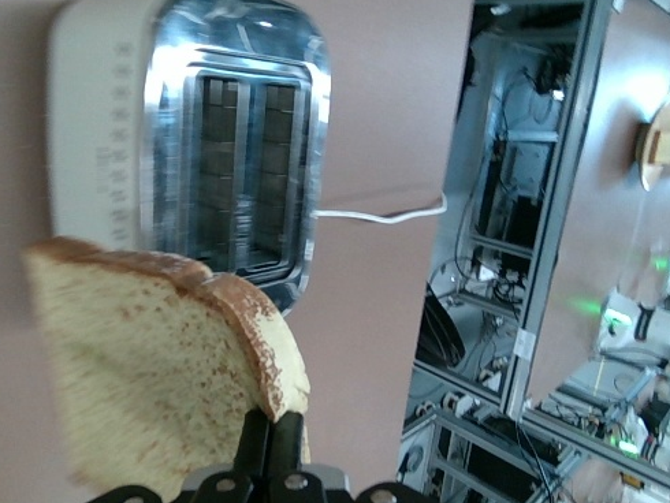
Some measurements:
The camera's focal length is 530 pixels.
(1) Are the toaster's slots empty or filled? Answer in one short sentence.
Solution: Both of the toaster's slots look empty.
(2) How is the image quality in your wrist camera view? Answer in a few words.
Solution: Slightly soft and grainy, with some glare
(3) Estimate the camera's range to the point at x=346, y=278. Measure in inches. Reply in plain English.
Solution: The depth is 31 inches.
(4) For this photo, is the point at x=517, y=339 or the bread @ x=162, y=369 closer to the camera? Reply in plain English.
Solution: The bread @ x=162, y=369, I think.
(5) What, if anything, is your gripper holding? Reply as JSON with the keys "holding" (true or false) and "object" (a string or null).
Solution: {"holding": true, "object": "slice of bread"}
